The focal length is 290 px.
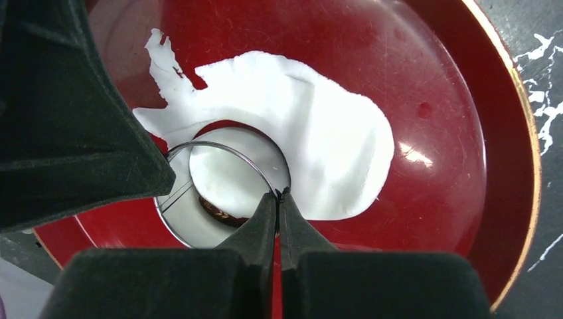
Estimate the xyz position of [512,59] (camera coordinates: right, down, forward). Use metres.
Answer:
(0.099, -0.044, 0.123)

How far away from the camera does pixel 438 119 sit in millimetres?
135

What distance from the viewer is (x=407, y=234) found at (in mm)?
164

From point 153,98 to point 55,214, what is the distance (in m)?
0.085

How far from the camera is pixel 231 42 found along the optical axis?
0.142 m

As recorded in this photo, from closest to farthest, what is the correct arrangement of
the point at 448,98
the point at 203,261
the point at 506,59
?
the point at 203,261 → the point at 506,59 → the point at 448,98

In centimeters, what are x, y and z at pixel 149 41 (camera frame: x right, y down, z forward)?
(-7.0, -6.4, 15.2)

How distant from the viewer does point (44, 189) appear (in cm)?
10.2

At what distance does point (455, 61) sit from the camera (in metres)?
0.123

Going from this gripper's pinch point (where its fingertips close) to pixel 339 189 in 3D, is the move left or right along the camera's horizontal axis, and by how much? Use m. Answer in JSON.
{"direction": "right", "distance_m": 0.039}

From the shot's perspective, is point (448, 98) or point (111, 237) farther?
point (111, 237)

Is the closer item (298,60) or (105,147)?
(105,147)

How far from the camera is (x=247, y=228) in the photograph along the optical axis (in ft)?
0.312

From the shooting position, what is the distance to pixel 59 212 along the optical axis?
0.102 m

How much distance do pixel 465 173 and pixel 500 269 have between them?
53 millimetres

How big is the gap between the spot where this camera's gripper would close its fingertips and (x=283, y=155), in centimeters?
2.5

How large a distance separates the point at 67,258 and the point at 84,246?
1.3 cm

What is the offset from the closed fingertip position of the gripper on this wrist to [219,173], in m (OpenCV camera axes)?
(-0.030, -0.011, 0.023)

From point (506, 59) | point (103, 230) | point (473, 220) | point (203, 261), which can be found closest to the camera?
point (203, 261)

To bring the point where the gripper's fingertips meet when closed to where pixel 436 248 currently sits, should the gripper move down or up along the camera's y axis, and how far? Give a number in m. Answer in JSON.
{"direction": "down", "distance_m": 0.031}

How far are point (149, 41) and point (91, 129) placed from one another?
71mm

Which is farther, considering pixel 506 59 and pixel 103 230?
pixel 103 230

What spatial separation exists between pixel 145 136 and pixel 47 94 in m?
0.039

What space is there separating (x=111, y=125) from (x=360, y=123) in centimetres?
10.9

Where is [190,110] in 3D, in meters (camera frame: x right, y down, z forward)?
(-0.052, -0.029, 0.162)

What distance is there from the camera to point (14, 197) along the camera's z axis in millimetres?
95

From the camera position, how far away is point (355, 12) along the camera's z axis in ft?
0.410
